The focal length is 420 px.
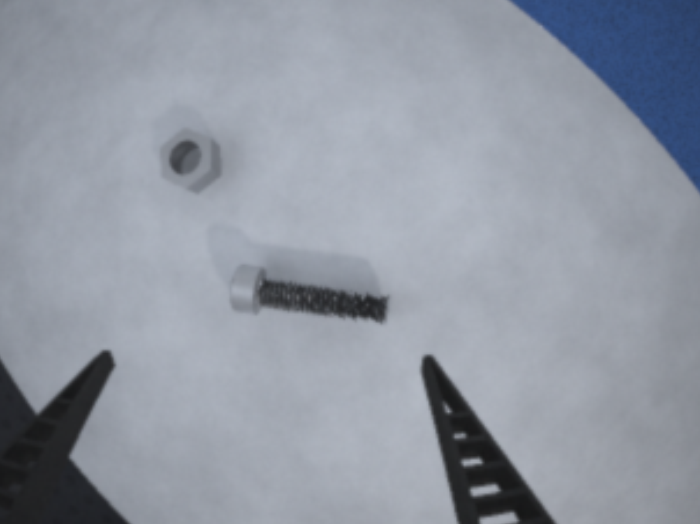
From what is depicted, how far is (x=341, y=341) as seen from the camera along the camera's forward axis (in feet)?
0.90

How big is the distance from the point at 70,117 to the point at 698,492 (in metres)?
0.66

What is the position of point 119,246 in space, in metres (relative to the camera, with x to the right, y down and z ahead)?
(-0.174, -0.009, 0.283)

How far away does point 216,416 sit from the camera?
0.907 feet

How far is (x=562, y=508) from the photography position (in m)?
0.26

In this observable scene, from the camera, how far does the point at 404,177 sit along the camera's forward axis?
0.28m

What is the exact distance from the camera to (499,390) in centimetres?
26.9

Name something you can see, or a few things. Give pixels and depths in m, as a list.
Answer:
- nut (177, 156): 0.273 m
- bolt (300, 297): 0.253 m

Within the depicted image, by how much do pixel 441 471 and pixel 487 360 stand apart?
8.7 cm

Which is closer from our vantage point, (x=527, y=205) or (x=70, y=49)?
(x=527, y=205)

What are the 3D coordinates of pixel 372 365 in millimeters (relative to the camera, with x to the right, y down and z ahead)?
(15, 69, 273)

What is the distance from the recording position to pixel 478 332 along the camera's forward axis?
27.0 centimetres

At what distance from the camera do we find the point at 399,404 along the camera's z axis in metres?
0.27

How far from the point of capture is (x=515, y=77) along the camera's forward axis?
0.897 feet

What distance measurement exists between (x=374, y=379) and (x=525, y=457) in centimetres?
13.0

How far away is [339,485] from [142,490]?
0.530ft
